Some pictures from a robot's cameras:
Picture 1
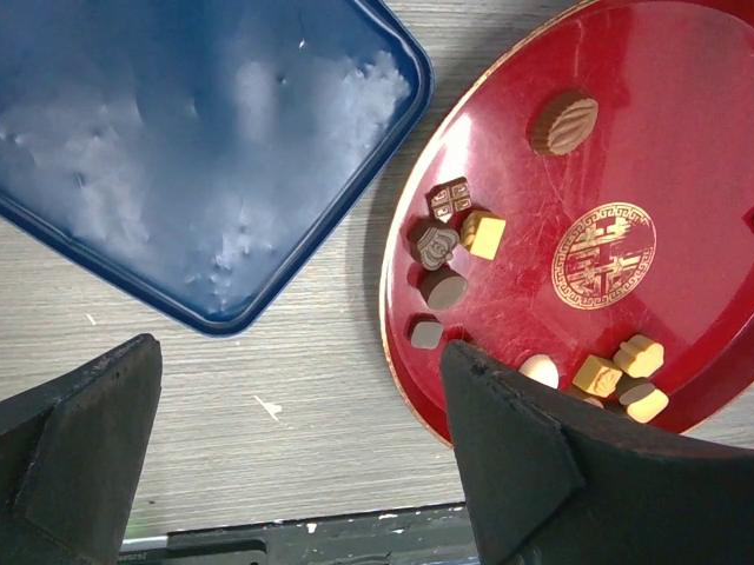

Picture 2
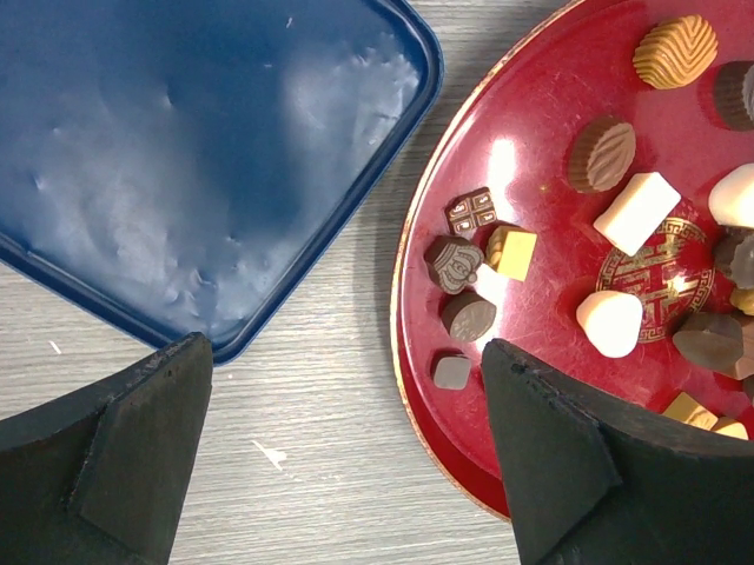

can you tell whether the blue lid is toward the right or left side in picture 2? left
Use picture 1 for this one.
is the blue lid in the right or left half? left
